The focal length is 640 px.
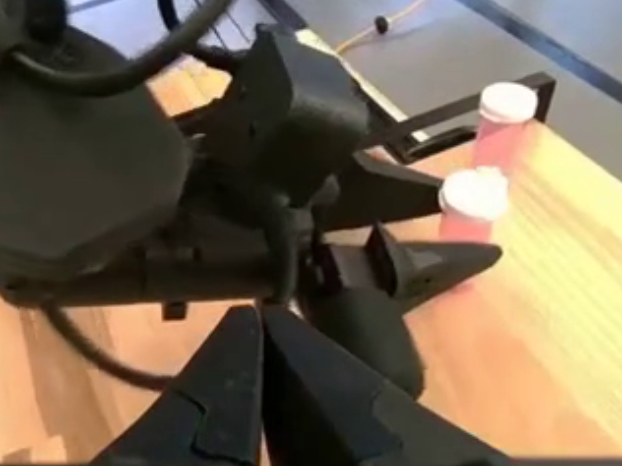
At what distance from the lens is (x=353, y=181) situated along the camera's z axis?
0.895ft

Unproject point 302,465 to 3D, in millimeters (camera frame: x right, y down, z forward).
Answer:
(-1, 28, 78)

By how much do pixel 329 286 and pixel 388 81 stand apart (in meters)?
1.986

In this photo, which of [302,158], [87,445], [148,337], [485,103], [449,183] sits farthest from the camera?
[148,337]

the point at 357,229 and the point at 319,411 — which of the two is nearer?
the point at 319,411

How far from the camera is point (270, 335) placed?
0.092m

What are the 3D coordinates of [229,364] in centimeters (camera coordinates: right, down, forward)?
(-1.0, 1.6, 8.0)

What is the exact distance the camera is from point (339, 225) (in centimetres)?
28.3

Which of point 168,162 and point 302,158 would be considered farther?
point 302,158

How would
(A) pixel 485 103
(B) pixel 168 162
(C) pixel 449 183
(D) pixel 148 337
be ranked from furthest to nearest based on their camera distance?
(D) pixel 148 337
(A) pixel 485 103
(C) pixel 449 183
(B) pixel 168 162

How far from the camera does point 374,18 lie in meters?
2.445

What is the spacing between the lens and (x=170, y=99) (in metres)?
0.704

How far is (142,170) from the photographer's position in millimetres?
168

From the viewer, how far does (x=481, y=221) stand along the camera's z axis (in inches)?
10.49

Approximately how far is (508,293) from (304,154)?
16.6cm

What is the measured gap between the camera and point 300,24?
243.6 centimetres

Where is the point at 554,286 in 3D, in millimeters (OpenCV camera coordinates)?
(117, 26, 336)

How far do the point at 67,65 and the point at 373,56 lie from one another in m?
2.181

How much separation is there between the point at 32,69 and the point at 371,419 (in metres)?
0.149

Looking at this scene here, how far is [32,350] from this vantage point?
1.574 ft

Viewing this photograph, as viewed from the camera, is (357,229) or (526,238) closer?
(357,229)

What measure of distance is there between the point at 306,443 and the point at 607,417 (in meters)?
0.252

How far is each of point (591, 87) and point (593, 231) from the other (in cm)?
192.1
